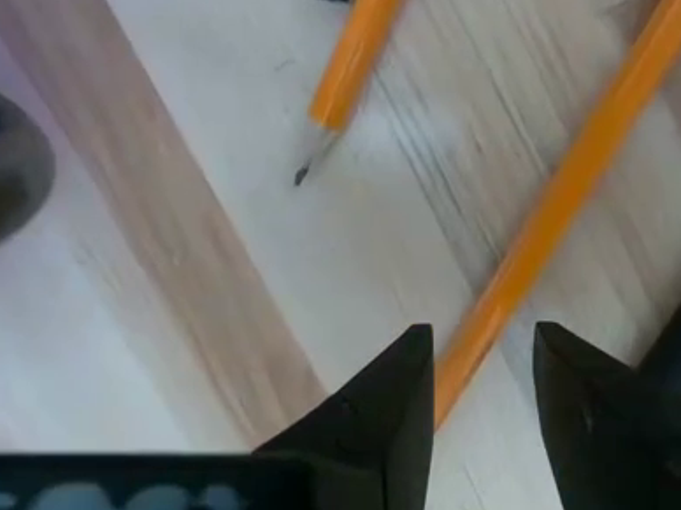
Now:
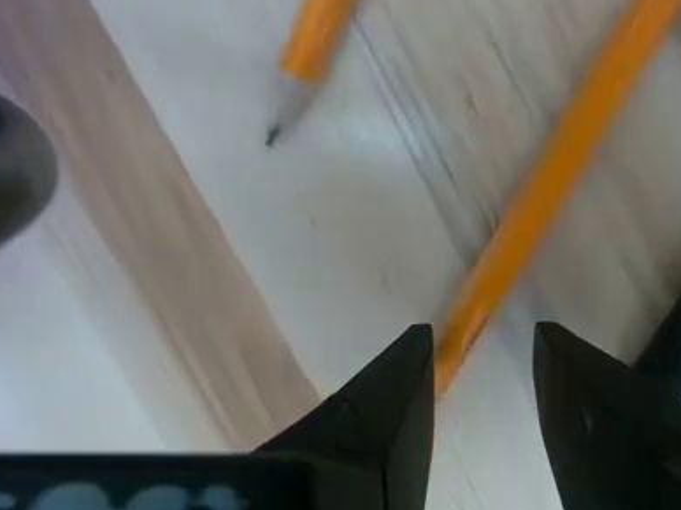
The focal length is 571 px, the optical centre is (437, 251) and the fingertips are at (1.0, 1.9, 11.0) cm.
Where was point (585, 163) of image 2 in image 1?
[581, 204]
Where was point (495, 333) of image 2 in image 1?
[501, 353]
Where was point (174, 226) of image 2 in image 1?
[206, 253]
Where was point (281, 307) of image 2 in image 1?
[303, 327]
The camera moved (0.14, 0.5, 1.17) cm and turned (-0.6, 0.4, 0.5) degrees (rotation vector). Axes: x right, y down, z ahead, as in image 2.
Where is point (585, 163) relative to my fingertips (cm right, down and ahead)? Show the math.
In image 1: (581, 204)
Lens distortion: small
Corrected for the turn = (581, 204) rotated by (0.6, -0.4, -0.5) degrees = (576, 197)
Shift in y = 197 - 163 = 34 px
Pixels from centre = 197 - 251 = -54 px
Depth = (focal length * move down - pixels from centre * move ahead) / shift = (571 * 0.5 - (-54) * 1.17) / 34 = (285.5 - (-63.18)) / 34 = 348.68 / 34 = 10.3 cm
Right of the camera = (x - centre x) * depth / focal length = (585 - 437) * 10.3 / 571 = 2.7 cm
Down from the camera = (y - centre y) * depth / focal length = (163 - 251) * 10.3 / 571 = -1.6 cm
From the fingertips = (right, down, depth) - fingertips = (2.7, -1.6, 10.3) - (1.0, 1.9, 11.0) = (1.7, -3.5, -0.7) cm
Between the fingers? no
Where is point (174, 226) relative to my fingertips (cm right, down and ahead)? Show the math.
In image 1: (206, 253)
Lens distortion: small
Corrected for the turn = (206, 253) rotated by (0.6, -0.4, -0.5) degrees = (201, 249)
Shift in x = 201 - 174 = 27 px
Pixels from centre = 201 - 437 = -236 px
Depth = (focal length * move right - pixels from centre * move ahead) / shift = (571 * 0.14 - (-236) * 1.17) / 27 = (79.94 - (-276.12)) / 27 = 356.06 / 27 = 13.2 cm
Right of the camera = (x - centre x) * depth / focal length = (174 - 437) * 13.2 / 571 = -6.1 cm
Down from the camera = (y - centre y) * depth / focal length = (226 - 251) * 13.2 / 571 = -0.6 cm
From the fingertips = (right, down, depth) - fingertips = (-6.1, -0.6, 13.2) - (1.0, 1.9, 11.0) = (-7.1, -2.5, 2.2) cm
Between the fingers? no
